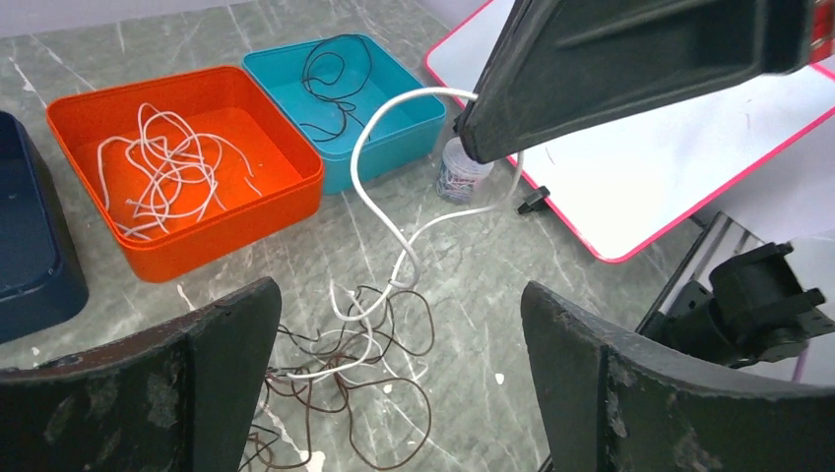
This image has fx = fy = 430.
Query: Is the strip of image to the left of the shallow orange plastic tray at column 213, row 95 narrower than the strip to its right?
a: yes b: no
Result: a
Query: Counting pixel columns from the left edge, does the shallow orange plastic tray at column 213, row 95 come before the middle column?
a: no b: yes
Result: b
